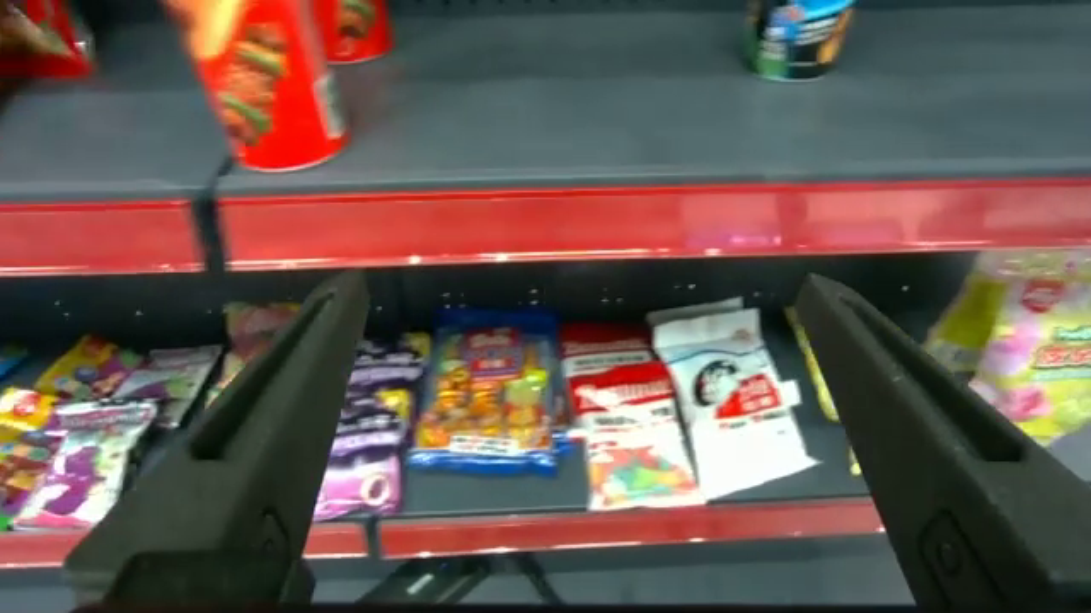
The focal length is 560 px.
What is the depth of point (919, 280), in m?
0.78
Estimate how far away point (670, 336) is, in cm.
69.3
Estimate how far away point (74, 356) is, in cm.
74.2
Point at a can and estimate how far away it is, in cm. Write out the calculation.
Location: (796, 28)
Opposite edges: (747, 40), (842, 40)
Apparent span = 842 - 747 = 95 px
True span ≈ 6.4 cm
Distance = focal length * true span / apparent span = 560 * 6.4 / 95 = 37.7 cm
